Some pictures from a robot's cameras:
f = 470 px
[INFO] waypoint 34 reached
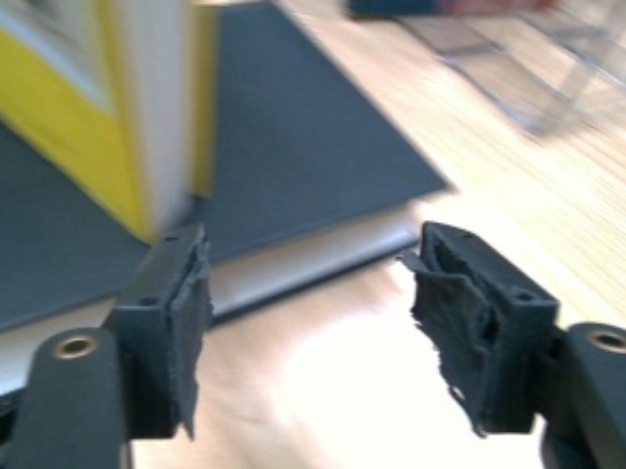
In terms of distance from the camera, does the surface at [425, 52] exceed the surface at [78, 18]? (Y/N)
Y
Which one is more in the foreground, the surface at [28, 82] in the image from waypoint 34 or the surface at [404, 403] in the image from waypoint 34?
Pretty sure it's the surface at [28, 82] in the image from waypoint 34.
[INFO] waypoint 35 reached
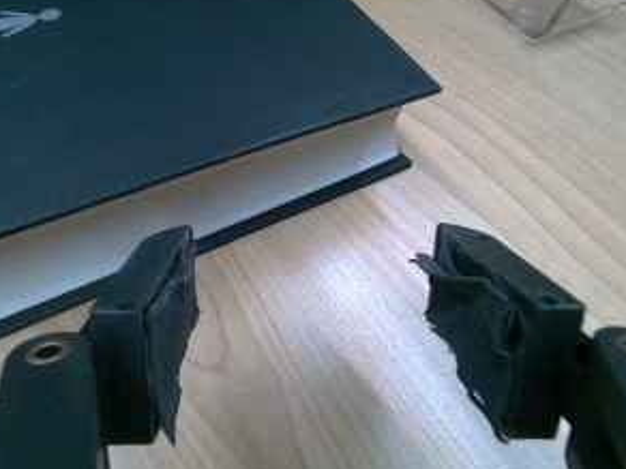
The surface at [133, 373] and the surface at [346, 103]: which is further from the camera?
It's the surface at [346, 103].
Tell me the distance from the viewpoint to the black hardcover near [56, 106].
Maybe 11.4 cm.
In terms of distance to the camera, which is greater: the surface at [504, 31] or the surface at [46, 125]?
The surface at [504, 31], it's more distant.
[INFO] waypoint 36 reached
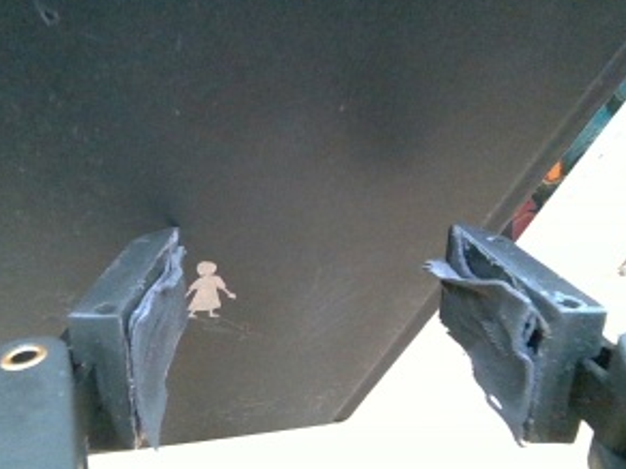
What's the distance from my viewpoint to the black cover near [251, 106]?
That's 10.6 cm.
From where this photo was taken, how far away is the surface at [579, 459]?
Looks like 24.1 cm.
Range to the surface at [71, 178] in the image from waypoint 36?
It's roughly 10.4 cm from the lens.
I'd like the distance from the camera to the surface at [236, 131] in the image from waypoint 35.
The depth is 11.7 cm.
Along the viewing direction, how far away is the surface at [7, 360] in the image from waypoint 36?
5.9 cm, roughly.
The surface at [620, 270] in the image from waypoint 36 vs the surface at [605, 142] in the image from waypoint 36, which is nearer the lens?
That would be the surface at [605, 142] in the image from waypoint 36.
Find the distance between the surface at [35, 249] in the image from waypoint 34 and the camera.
Roughly 12.2 cm.
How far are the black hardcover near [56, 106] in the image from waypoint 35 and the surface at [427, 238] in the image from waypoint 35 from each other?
It comes to 11.6 cm.
